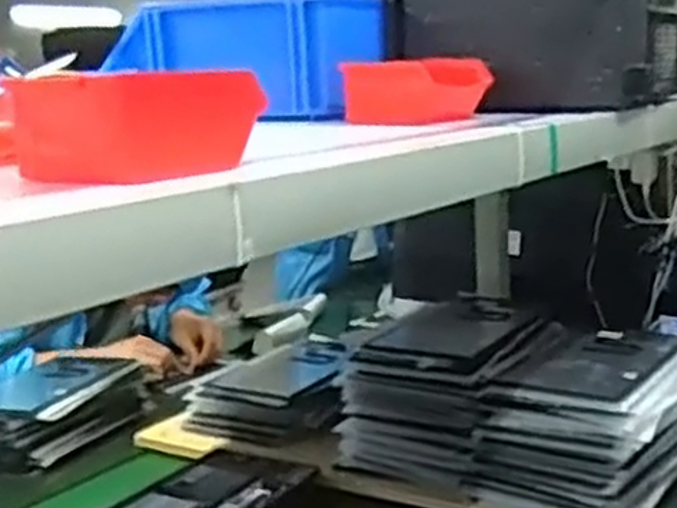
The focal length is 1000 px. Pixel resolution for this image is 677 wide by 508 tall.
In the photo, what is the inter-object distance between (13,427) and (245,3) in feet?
2.249

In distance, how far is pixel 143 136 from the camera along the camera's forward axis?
653 millimetres

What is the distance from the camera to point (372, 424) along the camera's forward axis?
127.4 cm

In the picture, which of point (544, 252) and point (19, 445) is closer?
point (19, 445)

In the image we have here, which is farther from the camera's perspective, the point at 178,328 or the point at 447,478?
the point at 178,328

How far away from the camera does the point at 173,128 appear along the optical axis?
0.658 metres

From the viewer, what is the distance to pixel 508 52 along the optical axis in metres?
1.215

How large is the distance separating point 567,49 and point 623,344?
39.8 cm

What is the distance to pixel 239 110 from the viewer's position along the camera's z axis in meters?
0.679

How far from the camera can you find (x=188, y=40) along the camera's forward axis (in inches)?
49.75

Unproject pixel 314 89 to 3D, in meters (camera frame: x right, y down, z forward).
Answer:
(-0.029, -0.197, 1.199)

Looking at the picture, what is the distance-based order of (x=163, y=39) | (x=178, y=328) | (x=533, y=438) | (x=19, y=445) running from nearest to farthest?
(x=533, y=438), (x=163, y=39), (x=19, y=445), (x=178, y=328)

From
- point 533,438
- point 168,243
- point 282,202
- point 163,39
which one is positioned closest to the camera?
point 168,243

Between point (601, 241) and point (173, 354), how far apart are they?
0.784 meters

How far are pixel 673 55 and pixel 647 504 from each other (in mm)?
611

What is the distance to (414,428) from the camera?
1239mm

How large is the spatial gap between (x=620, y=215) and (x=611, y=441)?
0.574 meters

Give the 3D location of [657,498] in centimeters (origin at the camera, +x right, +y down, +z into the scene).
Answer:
(37.6, 28.9, 117.3)

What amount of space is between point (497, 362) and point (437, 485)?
0.167 meters

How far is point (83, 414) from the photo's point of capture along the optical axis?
148.3cm

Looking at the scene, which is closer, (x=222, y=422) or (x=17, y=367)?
(x=222, y=422)

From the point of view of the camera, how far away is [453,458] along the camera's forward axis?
120.4cm

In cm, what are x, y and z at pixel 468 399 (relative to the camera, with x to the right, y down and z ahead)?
(15.5, 17.4, 119.1)
